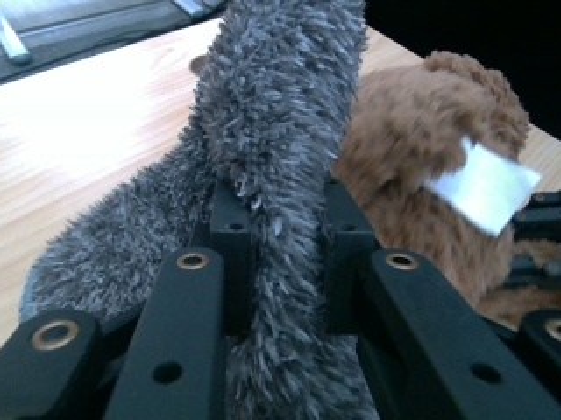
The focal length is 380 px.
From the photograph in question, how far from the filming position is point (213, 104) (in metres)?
0.106

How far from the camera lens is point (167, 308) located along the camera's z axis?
62mm

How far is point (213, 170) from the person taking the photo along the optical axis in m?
0.115

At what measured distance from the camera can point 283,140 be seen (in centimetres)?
9.6

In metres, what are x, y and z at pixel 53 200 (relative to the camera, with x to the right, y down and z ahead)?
(-0.180, -0.008, 0.288)

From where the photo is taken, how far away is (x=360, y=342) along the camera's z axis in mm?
81

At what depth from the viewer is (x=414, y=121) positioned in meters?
0.176

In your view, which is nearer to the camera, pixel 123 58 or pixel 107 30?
pixel 123 58

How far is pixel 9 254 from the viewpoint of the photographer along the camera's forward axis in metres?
0.256

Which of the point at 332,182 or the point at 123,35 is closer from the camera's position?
the point at 332,182

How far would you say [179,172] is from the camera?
0.404ft

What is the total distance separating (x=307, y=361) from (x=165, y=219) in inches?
2.51

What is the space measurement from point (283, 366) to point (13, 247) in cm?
26.2

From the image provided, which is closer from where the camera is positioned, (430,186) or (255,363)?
(255,363)

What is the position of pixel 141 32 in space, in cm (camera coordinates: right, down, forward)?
(-59.1, -75.5, 156.6)

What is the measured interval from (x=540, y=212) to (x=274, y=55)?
0.799 feet

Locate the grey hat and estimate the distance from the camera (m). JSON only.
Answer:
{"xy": [276, 114], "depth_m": 0.098}

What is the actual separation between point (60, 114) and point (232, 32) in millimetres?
310
